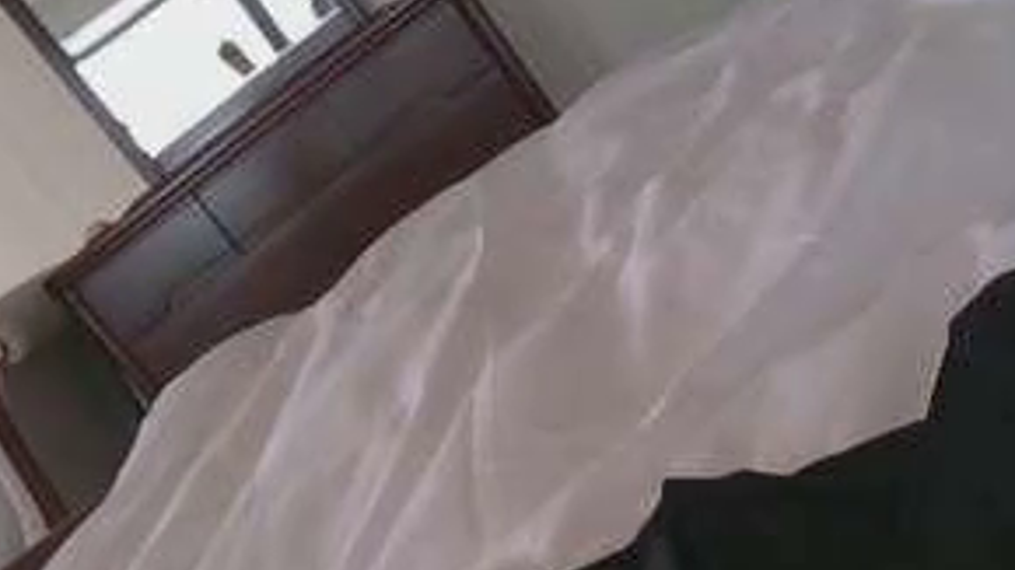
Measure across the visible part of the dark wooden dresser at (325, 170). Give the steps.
Physical size ≈ 111.8 cm
Endpoints: (100, 342), (501, 38)
Apparent size = √((501 − 100)² + (342 − 38)²) = 503 px
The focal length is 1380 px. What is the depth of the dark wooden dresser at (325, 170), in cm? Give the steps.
Depth = focal length × physical size / apparent size = 1380 × 111.8 / 503 = 306.7 cm
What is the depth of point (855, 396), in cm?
42.7
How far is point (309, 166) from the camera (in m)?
2.97
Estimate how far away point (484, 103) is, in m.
2.96
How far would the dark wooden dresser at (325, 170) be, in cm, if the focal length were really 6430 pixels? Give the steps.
Depth = focal length × physical size / apparent size = 6430 × 111.8 / 503 = 1429.2 cm
